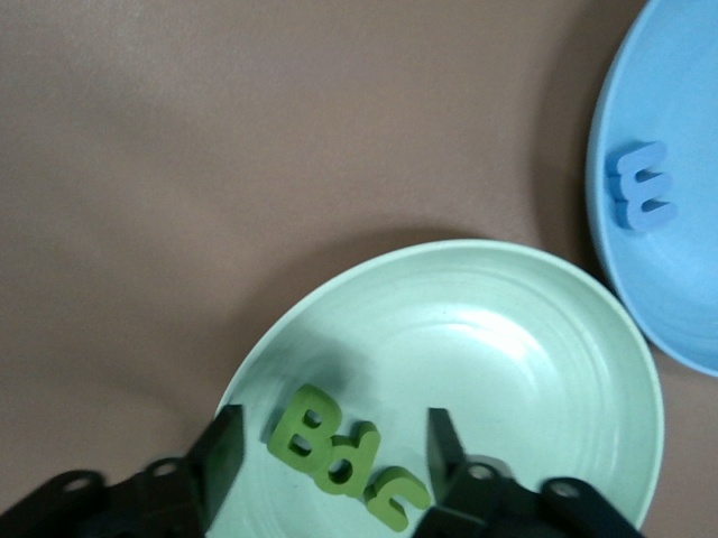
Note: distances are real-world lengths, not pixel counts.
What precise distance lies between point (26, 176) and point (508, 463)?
0.232 meters

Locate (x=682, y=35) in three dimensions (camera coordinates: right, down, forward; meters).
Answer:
(0.131, -0.097, 0.176)

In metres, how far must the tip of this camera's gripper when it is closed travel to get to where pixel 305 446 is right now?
0.019

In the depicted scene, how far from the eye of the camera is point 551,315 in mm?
191

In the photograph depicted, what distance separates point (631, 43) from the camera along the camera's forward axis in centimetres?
16.1

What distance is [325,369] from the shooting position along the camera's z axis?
0.178m

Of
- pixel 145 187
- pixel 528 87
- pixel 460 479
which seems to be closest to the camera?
pixel 460 479

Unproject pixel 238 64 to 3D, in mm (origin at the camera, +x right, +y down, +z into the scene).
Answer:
(-45, -77, 158)

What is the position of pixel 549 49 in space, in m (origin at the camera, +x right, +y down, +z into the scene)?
(0.077, -0.093, 0.179)

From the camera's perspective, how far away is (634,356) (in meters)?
0.189

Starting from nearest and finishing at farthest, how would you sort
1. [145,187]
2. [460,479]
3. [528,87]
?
[460,479]
[145,187]
[528,87]

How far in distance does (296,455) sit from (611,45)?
8.44 inches

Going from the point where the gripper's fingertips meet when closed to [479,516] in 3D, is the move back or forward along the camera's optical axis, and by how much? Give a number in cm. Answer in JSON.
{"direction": "back", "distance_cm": 7.5}

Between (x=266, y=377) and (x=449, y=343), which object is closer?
(x=266, y=377)

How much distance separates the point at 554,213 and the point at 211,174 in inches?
5.75

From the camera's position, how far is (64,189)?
15.5 cm

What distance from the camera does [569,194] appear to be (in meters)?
0.193

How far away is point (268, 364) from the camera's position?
0.528 feet

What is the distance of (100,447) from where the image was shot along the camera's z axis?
17.4cm

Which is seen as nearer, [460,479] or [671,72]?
[460,479]

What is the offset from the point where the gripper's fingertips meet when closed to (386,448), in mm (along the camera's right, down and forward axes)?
(21, 15, 28)

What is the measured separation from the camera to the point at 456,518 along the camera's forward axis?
0.087m

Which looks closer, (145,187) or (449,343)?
(145,187)

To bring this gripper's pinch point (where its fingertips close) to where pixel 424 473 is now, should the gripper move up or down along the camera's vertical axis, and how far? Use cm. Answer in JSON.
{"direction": "down", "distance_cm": 2.9}

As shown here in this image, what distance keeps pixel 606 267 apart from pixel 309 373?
130mm

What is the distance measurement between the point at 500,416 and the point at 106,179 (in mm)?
191

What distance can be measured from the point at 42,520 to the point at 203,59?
145 millimetres
